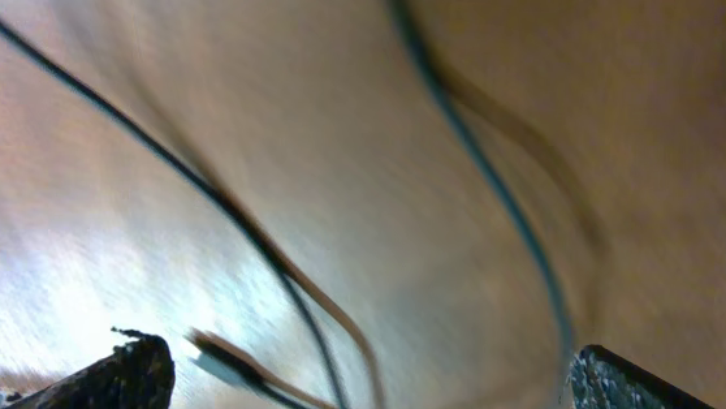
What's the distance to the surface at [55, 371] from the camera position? 22.8 centimetres
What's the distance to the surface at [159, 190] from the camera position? 15.9 centimetres
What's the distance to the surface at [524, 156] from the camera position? 12.0 centimetres
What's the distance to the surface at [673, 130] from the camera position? 10.7 centimetres
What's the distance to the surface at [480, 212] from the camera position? 13.0 centimetres
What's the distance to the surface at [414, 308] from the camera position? 15.2 centimetres
